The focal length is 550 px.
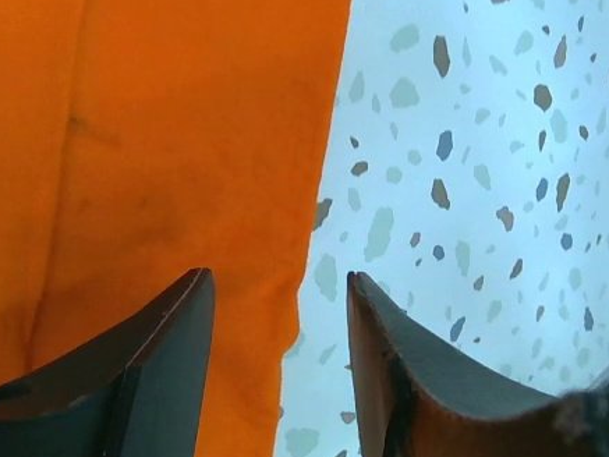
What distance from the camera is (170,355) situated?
0.322 ft

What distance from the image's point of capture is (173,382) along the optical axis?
0.10 metres

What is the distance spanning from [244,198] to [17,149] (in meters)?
0.08

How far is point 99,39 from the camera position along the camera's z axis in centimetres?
16.6

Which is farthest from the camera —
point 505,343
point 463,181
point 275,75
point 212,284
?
point 505,343

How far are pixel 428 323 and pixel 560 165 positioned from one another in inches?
5.92

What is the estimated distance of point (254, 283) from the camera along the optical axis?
0.21 m

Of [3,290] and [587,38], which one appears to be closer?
[3,290]

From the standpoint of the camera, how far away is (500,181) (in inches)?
12.40

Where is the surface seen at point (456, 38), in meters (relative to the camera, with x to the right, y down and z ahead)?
(0.079, -0.099, 0.275)

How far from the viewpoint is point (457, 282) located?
0.991 feet

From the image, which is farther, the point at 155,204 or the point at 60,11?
the point at 155,204

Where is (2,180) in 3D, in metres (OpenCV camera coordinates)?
(-0.087, -0.014, 0.156)

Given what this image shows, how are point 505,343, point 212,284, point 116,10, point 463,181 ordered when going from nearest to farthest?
point 212,284
point 116,10
point 463,181
point 505,343

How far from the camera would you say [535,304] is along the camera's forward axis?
35.5cm

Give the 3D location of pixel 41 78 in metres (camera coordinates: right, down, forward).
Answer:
(-0.078, -0.044, 0.158)

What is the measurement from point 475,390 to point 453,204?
0.751 ft

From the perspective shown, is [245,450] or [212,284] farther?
[245,450]

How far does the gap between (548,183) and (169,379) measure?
31.2 cm

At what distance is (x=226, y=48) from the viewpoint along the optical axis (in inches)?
7.47

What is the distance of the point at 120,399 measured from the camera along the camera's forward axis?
0.241ft

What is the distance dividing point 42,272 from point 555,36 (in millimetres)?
317

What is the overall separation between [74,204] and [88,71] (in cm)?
4.2
